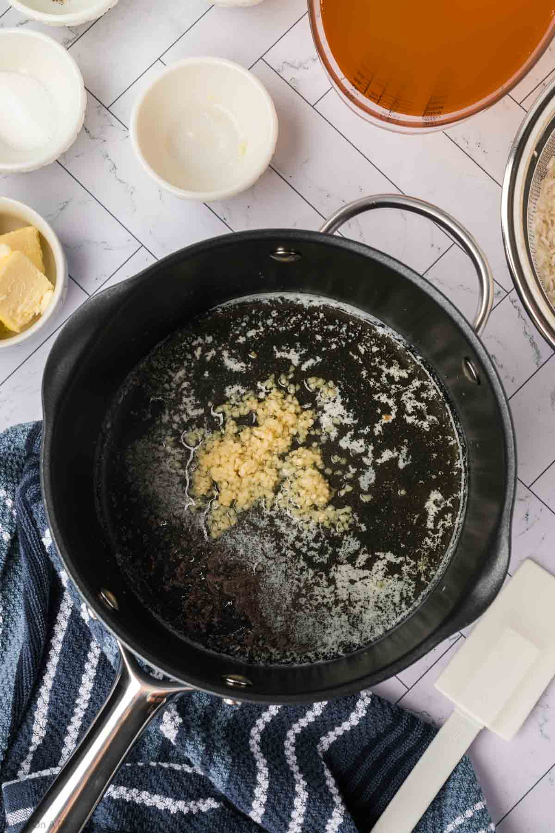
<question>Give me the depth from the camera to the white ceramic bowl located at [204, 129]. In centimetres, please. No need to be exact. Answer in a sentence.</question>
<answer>It's roughly 68 centimeters from the lens.</answer>
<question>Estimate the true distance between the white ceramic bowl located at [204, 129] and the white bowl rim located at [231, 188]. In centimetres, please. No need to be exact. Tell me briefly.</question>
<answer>Just about 6 centimeters.</answer>
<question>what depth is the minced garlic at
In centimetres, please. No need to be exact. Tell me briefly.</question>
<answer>66 centimeters.</answer>
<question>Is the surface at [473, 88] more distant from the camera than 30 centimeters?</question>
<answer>yes</answer>
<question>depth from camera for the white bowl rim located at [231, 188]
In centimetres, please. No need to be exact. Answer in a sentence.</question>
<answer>Its depth is about 65 centimeters.</answer>
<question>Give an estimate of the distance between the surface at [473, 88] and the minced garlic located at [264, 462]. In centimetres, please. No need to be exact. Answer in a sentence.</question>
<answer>That's roughly 25 centimeters.</answer>
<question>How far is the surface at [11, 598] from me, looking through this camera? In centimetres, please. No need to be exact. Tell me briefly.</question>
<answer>Approximately 66 centimeters.</answer>
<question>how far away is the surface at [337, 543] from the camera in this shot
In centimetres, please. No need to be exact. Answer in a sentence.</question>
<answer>Its depth is about 66 centimeters.</answer>
